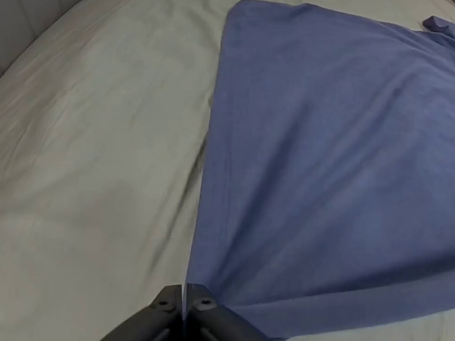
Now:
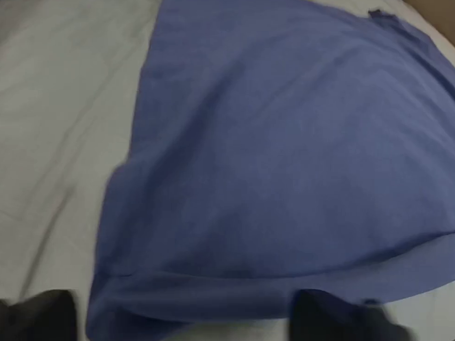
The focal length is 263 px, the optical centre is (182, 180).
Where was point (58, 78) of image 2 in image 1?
[121, 167]
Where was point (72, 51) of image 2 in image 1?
[131, 128]
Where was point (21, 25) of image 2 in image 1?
[68, 81]
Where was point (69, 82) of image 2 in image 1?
[133, 174]
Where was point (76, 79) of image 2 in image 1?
[141, 171]
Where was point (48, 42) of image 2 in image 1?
[102, 111]
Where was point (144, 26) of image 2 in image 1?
[206, 88]
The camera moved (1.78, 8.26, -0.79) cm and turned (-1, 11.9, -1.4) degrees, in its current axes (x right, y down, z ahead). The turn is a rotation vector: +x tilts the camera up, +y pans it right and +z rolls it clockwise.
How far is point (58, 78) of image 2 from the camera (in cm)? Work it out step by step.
Same point in image 1: (121, 167)
Lens distortion: too large to triangulate
Depth ≈ 22.7 cm
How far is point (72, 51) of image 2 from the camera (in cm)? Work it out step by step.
Same point in image 1: (131, 128)
Lens distortion: too large to triangulate
Depth ≈ 25.3 cm
